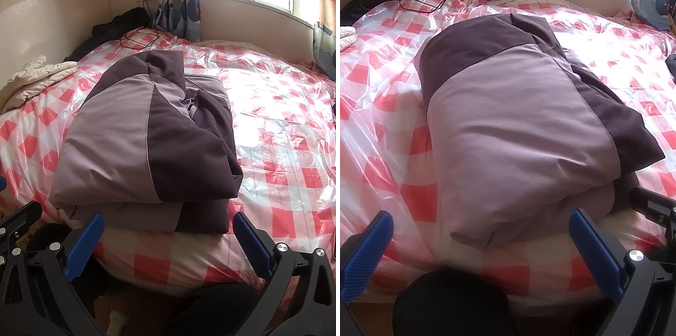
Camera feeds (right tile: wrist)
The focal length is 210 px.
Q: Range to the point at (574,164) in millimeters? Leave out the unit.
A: 191
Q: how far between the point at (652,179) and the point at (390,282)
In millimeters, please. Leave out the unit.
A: 421
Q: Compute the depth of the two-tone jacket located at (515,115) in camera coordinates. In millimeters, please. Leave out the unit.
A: 213
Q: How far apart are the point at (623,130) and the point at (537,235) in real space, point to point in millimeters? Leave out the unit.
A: 151
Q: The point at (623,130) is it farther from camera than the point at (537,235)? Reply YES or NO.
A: NO
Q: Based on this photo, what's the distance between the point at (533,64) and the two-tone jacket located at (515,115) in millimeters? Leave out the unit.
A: 81
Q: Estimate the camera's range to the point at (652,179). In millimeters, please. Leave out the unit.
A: 302
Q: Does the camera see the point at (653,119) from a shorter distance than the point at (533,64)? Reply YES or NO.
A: NO
